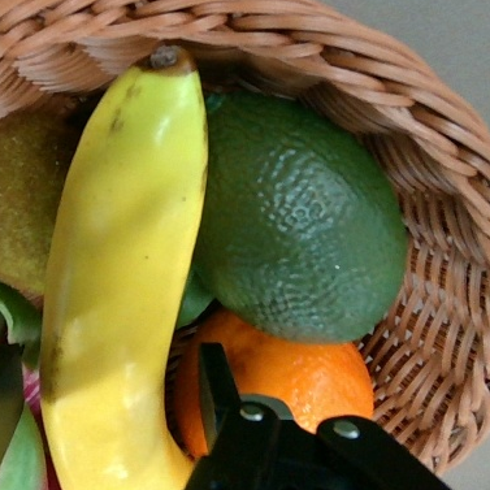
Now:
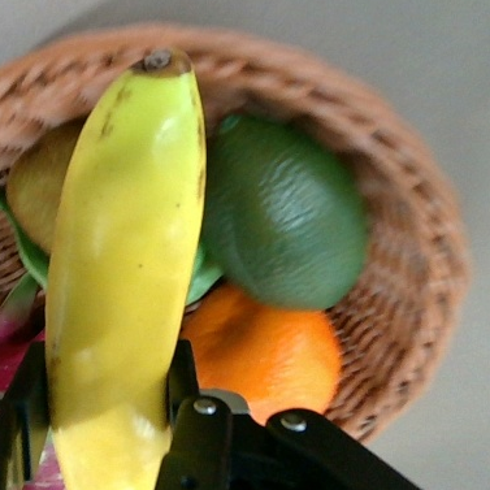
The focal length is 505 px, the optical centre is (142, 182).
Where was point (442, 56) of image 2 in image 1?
[489, 9]
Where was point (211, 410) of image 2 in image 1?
on the gripper
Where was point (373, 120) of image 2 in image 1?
[411, 85]
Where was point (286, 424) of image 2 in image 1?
on the gripper
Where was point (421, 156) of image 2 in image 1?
[479, 133]
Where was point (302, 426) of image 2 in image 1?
on the gripper
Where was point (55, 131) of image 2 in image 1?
out of view
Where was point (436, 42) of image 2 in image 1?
out of view
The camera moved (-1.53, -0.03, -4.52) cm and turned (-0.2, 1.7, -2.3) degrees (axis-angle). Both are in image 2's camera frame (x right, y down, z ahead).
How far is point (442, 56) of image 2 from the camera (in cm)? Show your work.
Same point in image 1: (489, 9)
Lens distortion: too large to triangulate
Estimated depth ~ 22.5 cm
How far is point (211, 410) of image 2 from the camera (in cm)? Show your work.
Same point in image 1: it moves with the camera, so can't triangulate
Estimated depth ~ 11.4 cm
